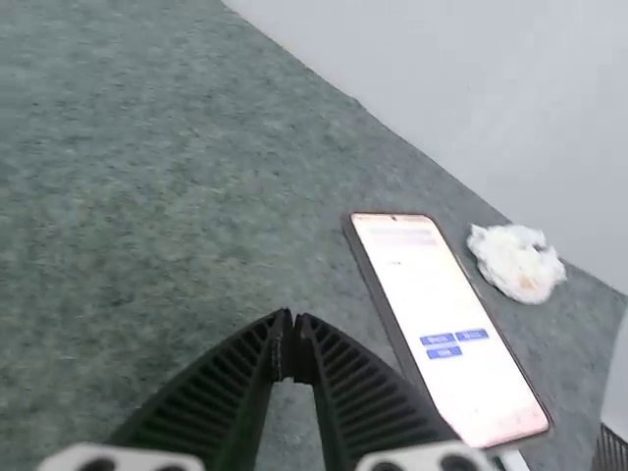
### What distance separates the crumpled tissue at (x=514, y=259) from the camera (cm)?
32.3 cm

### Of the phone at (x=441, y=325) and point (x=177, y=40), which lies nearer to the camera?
The phone at (x=441, y=325)

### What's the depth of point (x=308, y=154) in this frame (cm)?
32.8 cm

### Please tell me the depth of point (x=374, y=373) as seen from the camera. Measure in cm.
10.0 cm

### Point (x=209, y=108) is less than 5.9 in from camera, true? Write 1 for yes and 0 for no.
0

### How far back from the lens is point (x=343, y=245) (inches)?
11.0 in

